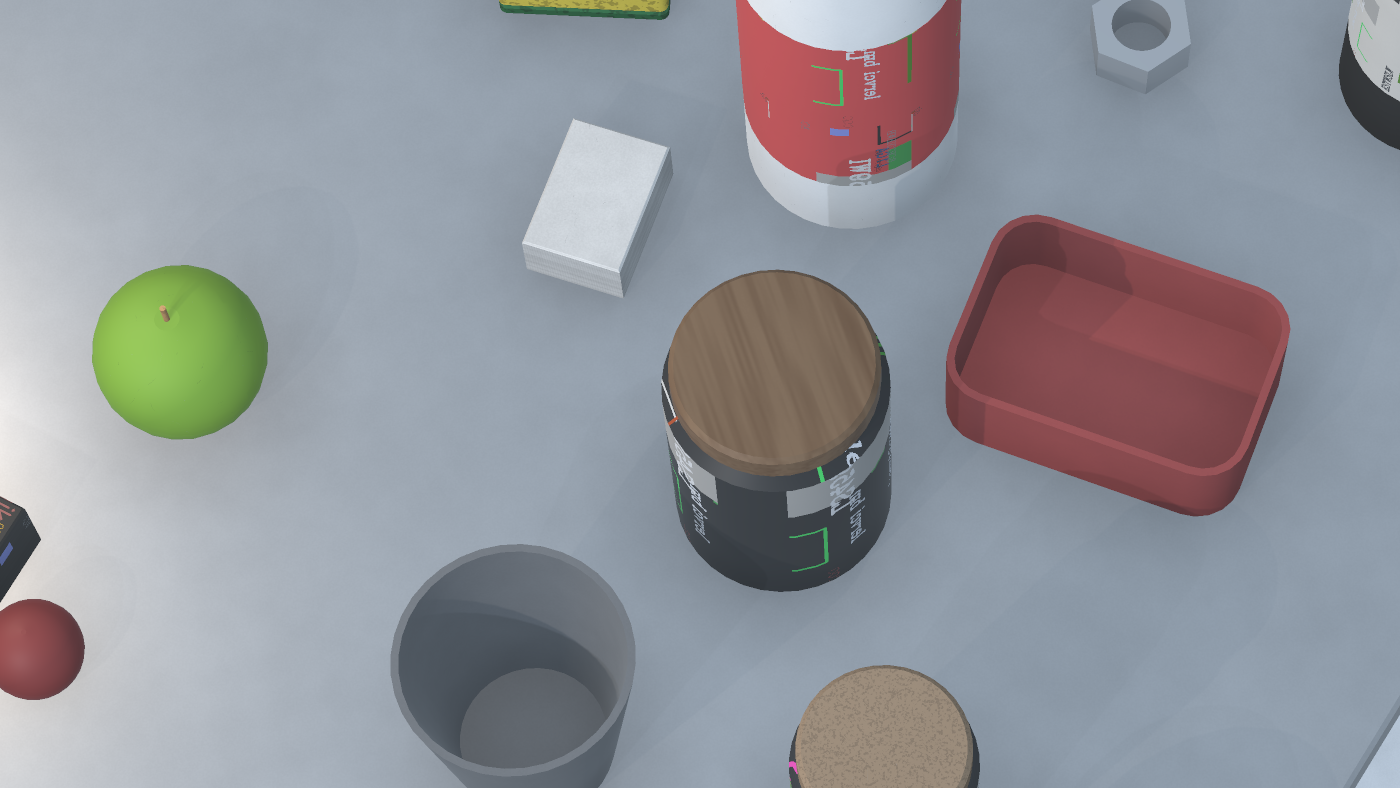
the tray at pixel (1115, 364) distance from viewpoint (m) = 1.64
range to the block at pixel (598, 208) (m) = 1.65
measured depth of the jar at pixel (779, 430) (m) = 1.50
distance from camera to the cup at pixel (516, 668) (m) = 1.60
